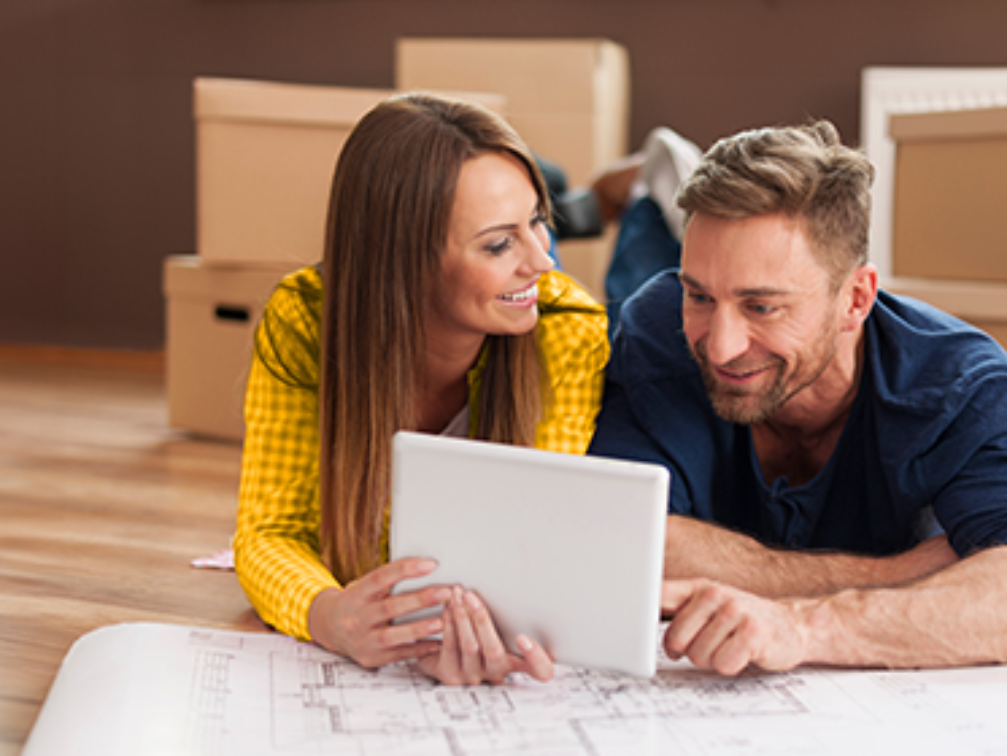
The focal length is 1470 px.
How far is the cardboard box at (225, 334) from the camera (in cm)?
256.8
